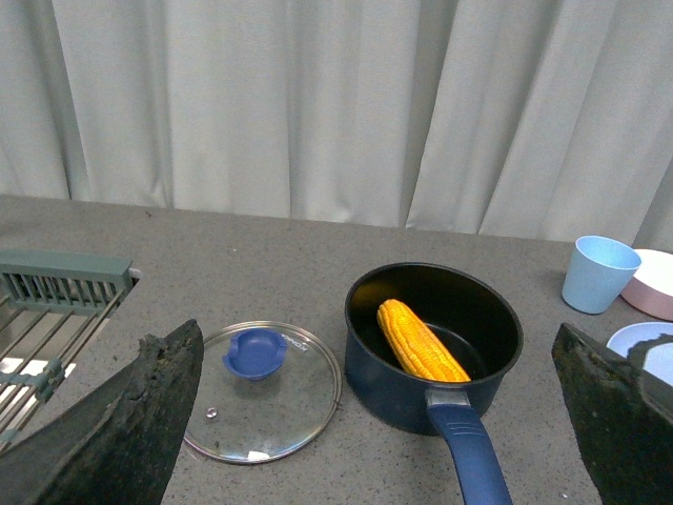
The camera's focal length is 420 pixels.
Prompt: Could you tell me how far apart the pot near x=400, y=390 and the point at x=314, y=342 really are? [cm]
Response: In the real scene, the pot near x=400, y=390 and the point at x=314, y=342 are separated by 14.0 centimeters, point to point.

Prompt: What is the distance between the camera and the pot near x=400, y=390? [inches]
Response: The estimated depth of the pot near x=400, y=390 from the camera is 14.1 inches.

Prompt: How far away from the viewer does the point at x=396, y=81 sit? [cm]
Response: The camera sees the point at x=396, y=81 at a depth of 57.8 centimeters.

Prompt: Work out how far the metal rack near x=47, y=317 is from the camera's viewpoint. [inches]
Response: The metal rack near x=47, y=317 lies at roughly 23.4 inches from the camera.

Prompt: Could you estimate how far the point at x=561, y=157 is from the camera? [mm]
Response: The estimated depth of the point at x=561, y=157 from the camera is 624 millimeters.

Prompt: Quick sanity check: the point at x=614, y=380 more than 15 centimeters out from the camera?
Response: No

